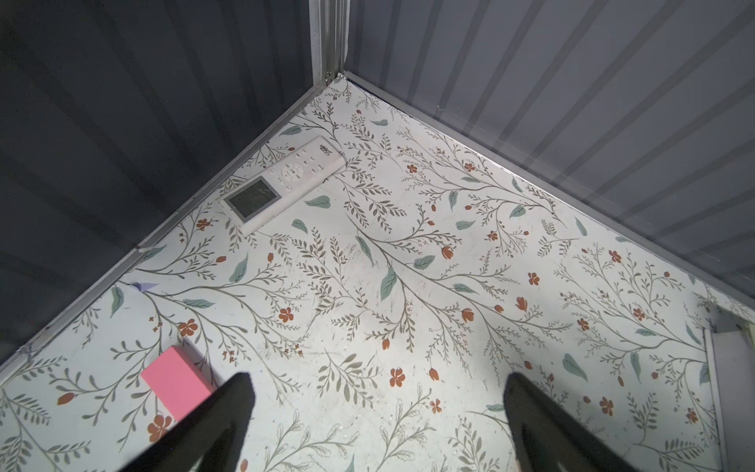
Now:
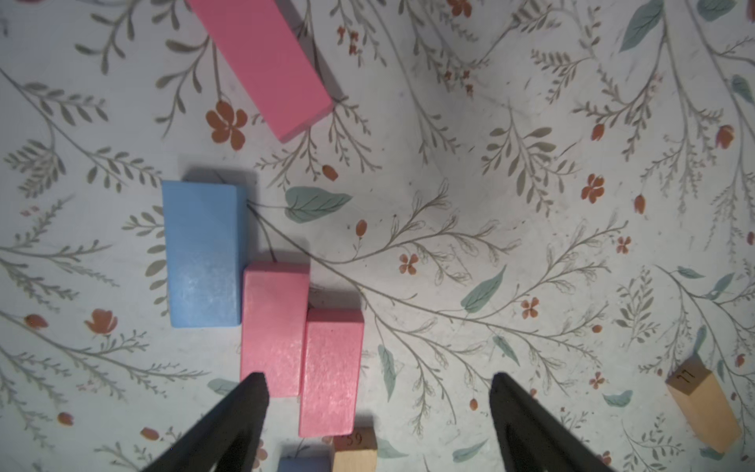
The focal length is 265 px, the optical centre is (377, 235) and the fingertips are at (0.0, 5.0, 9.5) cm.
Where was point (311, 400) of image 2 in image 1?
out of view
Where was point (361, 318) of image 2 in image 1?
out of view
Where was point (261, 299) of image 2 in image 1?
out of view
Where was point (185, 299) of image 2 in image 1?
out of view
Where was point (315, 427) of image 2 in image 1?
out of view
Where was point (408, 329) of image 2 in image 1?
out of view
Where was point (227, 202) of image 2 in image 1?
out of view
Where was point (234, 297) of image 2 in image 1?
out of view
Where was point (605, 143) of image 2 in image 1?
[393, 348]
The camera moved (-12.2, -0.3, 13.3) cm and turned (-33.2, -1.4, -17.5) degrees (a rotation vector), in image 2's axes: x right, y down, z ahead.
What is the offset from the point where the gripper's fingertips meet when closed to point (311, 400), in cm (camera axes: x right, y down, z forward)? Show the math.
Match in image 1: out of view, so can't triangulate
Estimated depth ~ 13.6 cm
Right of the camera ~ -3.4 cm
Down from the camera ~ 8.0 cm
Offset = (right, down, depth) - fingertips = (-3.4, 8.0, 13.6) - (0.0, 5.0, 9.5) = (-3.4, 3.0, 4.1) cm
Between the fingers? no
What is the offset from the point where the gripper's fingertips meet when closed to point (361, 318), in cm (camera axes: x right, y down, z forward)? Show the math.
Match in image 1: out of view, so can't triangulate
Estimated depth ~ 13.8 cm
Right of the camera ~ -0.8 cm
Down from the camera ~ 4.0 cm
Offset = (right, down, depth) - fingertips = (-0.8, 4.0, 13.8) - (0.0, 5.0, 9.5) = (-0.8, -1.0, 4.3) cm
Between the fingers? no
